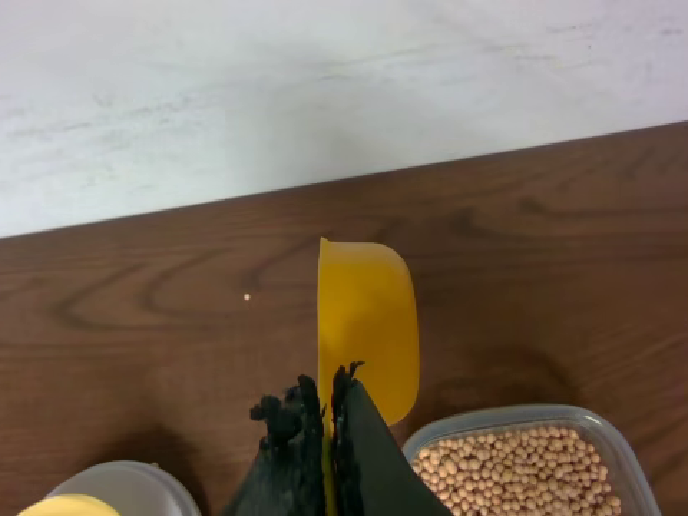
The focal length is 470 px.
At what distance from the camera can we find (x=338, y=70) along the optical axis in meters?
0.404

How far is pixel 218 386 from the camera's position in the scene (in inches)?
16.54

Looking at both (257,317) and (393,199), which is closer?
(257,317)

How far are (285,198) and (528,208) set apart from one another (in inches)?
10.23

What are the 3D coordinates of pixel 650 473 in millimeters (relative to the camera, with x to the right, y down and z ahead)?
(240, 170, 382)

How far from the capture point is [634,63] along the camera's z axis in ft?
1.532

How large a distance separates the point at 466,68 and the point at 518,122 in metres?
0.109

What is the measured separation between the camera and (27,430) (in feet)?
1.325

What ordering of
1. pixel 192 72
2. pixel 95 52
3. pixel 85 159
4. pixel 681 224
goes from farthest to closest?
1. pixel 681 224
2. pixel 85 159
3. pixel 192 72
4. pixel 95 52

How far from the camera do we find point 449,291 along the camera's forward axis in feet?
1.511

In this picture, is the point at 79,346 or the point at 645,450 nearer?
the point at 645,450

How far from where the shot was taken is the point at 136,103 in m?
0.386

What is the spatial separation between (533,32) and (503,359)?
0.942 feet

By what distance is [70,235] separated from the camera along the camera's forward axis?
50.1 centimetres

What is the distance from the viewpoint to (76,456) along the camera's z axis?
393mm

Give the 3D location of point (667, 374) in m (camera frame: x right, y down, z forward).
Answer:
(0.277, 0.101, 0.418)

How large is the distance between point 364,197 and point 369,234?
0.160ft
